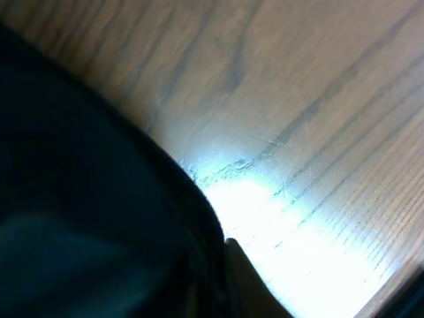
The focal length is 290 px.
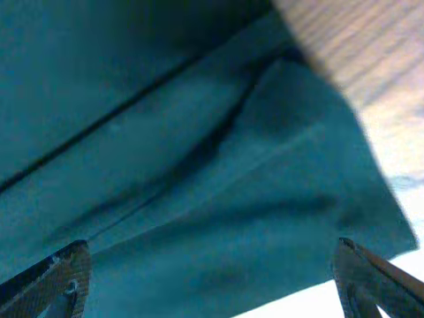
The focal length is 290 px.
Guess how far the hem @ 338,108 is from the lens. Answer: 14.6 cm
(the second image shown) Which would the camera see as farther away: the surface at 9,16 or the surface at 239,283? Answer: the surface at 239,283
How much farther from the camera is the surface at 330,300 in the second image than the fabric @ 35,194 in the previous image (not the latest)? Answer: 6.5 cm
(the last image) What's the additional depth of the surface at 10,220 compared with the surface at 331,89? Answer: 4.0 cm
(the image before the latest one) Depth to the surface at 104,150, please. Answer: 12.1 cm
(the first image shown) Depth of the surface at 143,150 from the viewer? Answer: 12.5 cm
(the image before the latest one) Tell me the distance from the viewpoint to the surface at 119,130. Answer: 12.0 cm
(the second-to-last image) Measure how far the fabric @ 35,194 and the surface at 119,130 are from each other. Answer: 4.6 cm
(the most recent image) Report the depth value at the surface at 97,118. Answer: 16.3 cm
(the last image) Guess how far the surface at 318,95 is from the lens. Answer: 14.4 cm
